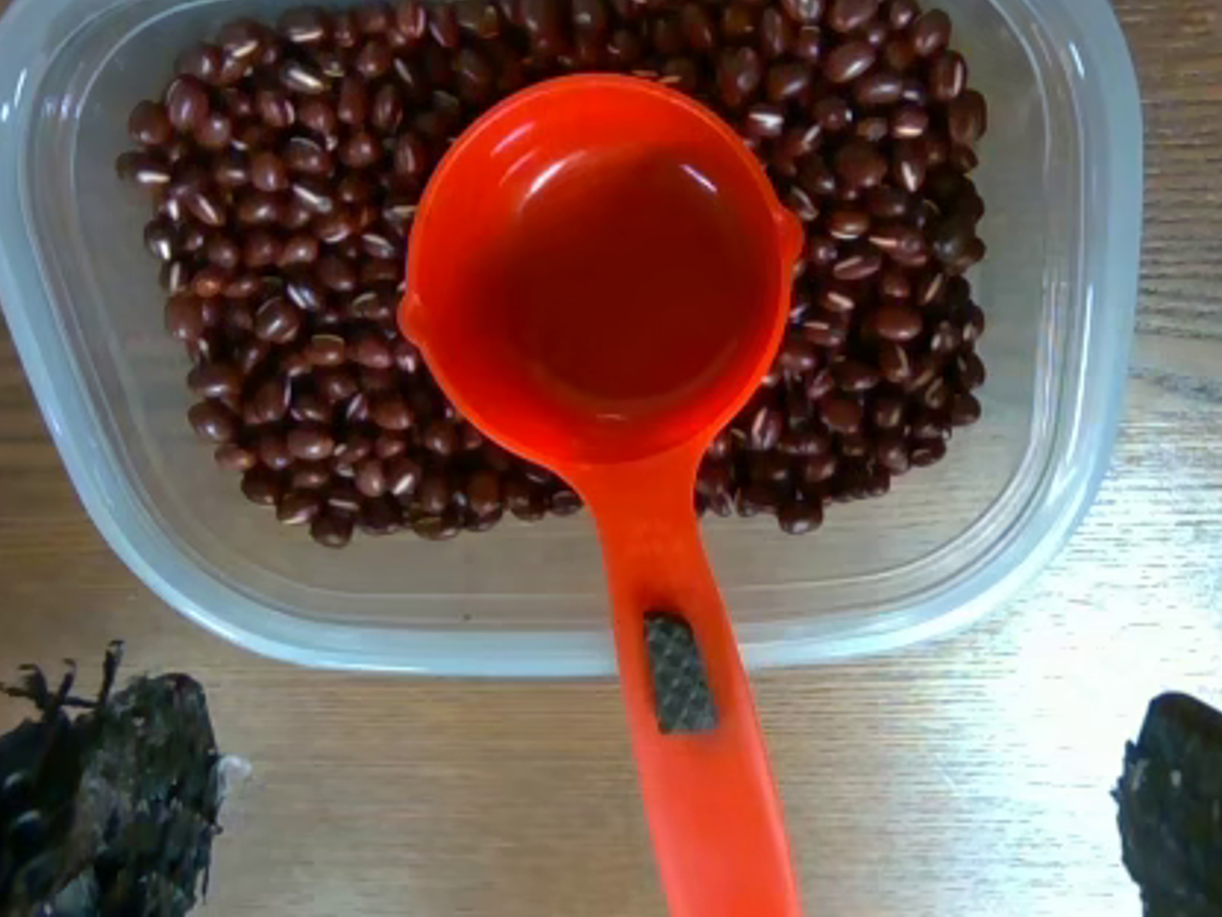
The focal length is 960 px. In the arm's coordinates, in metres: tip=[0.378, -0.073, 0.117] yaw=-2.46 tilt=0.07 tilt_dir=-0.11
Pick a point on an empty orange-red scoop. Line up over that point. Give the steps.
Empty orange-red scoop: at (606, 274)
Going straight down, the gripper lands at: (701, 484)
Error right in the image ≈ -0.016 m
Error up in the image ≈ 0.028 m
Image right, in the arm's axes = (cos(yaw), sin(yaw)) = (cos(-2.46), sin(-2.46)) = (-0.777, -0.630)
Image up, in the arm's axes = (-sin(yaw), cos(yaw)) = (0.630, -0.777)
Move = error right × image right + error up × image up = -0.016 × (-0.777, -0.630) + 0.028 × (0.630, -0.777) = (0.030, -0.012) m
New position = tip + move = (0.378, -0.073) + (0.030, -0.012) = (0.408, -0.085) m
Distance to move = √(0.030² + (-0.012)²) = 0.032 m
Lined up before moving (within 0.02 m)? 0.032 ≥ 0.02, so no
